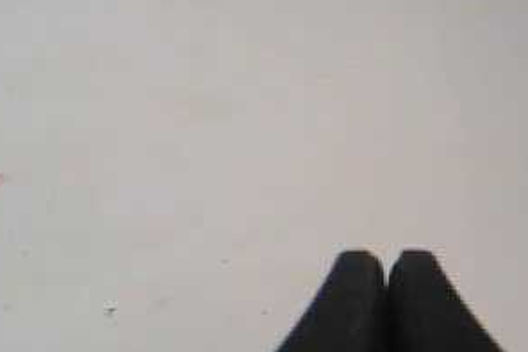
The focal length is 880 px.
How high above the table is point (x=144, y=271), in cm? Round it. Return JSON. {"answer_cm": 0}
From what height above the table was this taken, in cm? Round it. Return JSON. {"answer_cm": 27}
